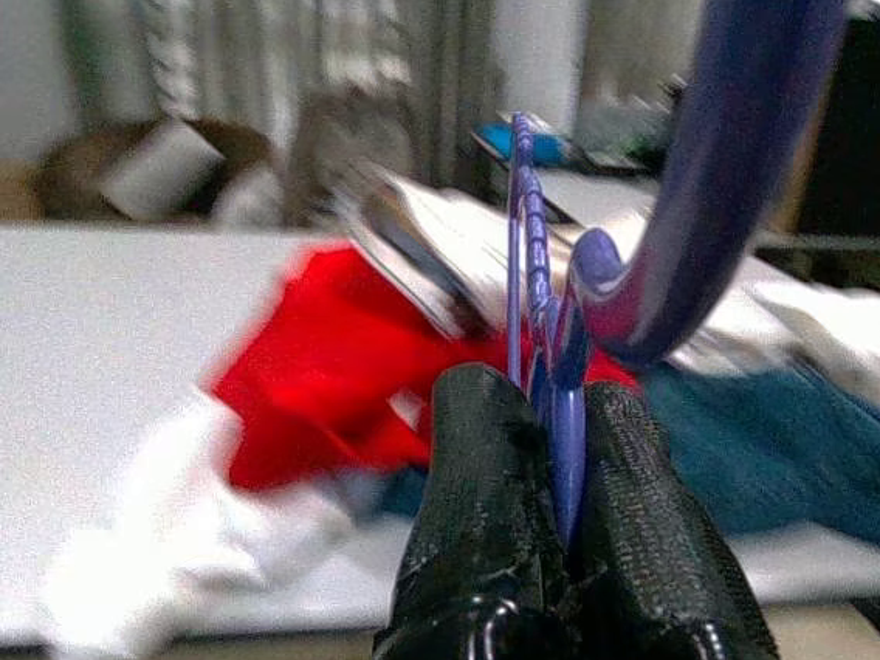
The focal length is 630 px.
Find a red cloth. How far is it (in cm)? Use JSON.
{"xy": [346, 344], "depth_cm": 34.0}
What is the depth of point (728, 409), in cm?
33.4
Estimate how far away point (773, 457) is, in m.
0.328
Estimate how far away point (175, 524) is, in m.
0.300
